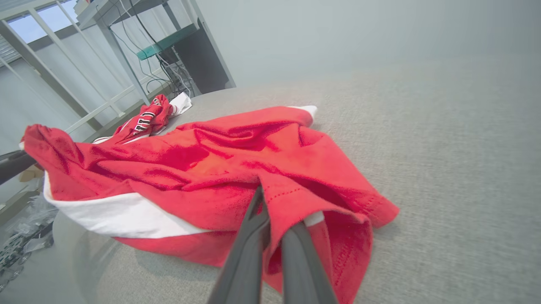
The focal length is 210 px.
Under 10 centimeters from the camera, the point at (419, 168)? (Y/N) N
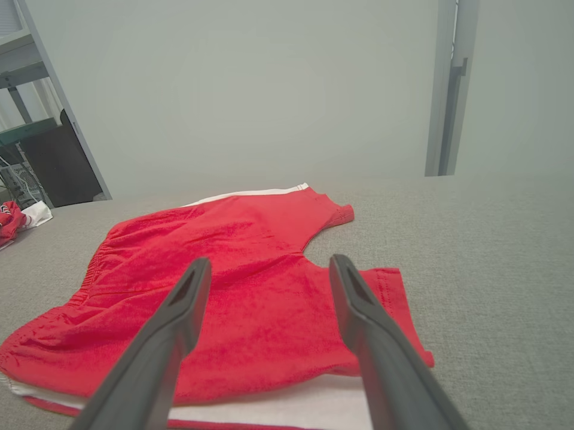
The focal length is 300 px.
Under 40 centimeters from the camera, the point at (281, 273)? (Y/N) Y
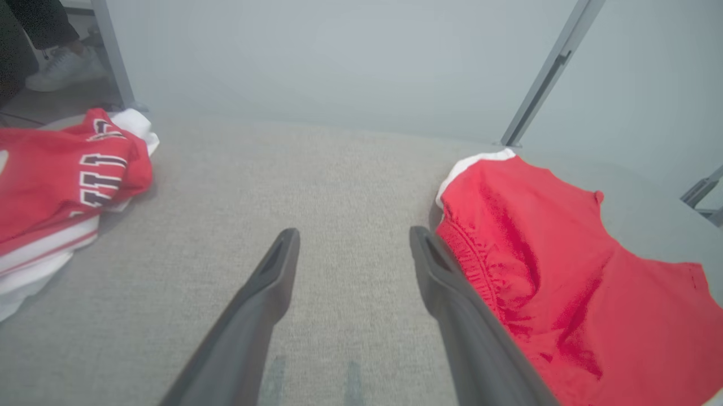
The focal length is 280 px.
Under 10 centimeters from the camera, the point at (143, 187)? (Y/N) N
